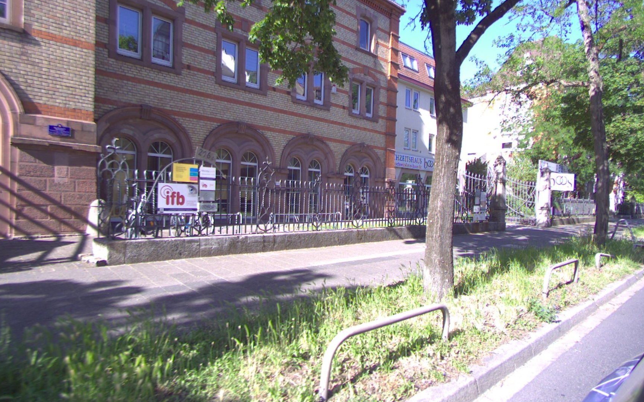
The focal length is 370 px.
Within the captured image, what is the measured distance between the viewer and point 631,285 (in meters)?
7.11

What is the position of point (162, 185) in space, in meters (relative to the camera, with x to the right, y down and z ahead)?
(-2.69, -0.25, 6.18)

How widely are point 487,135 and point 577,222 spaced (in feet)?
91.6

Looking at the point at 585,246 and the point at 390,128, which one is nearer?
the point at 585,246

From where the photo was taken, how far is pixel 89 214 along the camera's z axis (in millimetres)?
8667

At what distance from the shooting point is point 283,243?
7.87 meters

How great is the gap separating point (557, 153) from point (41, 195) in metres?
38.8

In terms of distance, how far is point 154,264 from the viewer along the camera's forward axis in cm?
584

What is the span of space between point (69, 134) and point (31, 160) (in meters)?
0.96

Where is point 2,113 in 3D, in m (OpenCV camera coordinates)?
(-6.91, -1.81, 7.77)

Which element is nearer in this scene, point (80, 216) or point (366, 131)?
point (80, 216)

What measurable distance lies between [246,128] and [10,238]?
820 cm

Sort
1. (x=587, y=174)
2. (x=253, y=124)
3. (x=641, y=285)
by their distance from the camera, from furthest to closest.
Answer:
(x=587, y=174) > (x=253, y=124) > (x=641, y=285)

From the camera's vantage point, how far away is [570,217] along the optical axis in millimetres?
21473

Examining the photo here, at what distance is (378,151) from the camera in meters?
19.4

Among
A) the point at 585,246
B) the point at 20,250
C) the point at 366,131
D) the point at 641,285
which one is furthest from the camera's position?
the point at 366,131

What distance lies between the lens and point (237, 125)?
13766 millimetres

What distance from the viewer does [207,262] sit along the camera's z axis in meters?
6.21

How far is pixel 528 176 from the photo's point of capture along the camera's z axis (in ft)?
77.2

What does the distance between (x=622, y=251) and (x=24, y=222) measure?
1373cm

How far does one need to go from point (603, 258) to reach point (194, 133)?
11.9m

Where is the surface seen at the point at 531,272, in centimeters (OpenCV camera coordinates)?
(365, 120, 668)

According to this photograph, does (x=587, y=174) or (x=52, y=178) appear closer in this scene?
(x=52, y=178)
